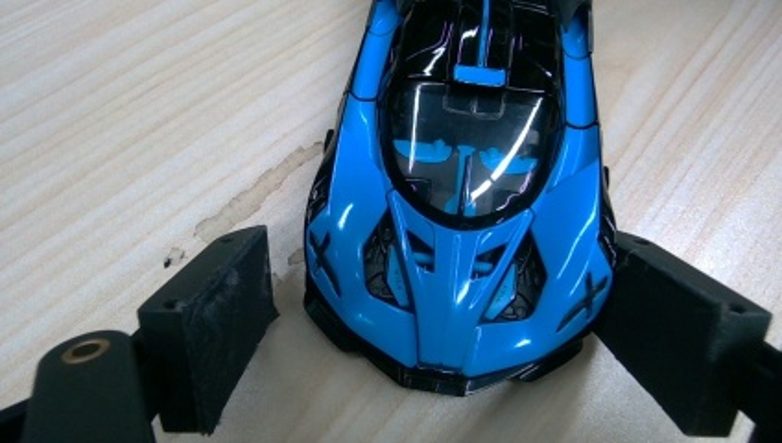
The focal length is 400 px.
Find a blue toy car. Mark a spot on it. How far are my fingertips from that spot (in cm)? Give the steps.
Where the fingertips would meet: at (425, 248), depth: about 11.4 cm
Blue toy car: at (460, 220), depth: about 8.9 cm
Ahead = object depth - fingertip depth = 8.9 - 11.4 = -2.5 cm
Right of the fingertips: about 0.6 cm
Down from the fingertips: about -0.8 cm
Straight-line distance = sqrt(ahead^2 + right^2 + down^2) = sqrt((-2.5)^2 + 0.6^2 + (-0.8)^2) = 2.7 cm
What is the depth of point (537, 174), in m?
0.093
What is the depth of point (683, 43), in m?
0.143
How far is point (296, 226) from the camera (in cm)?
11.6
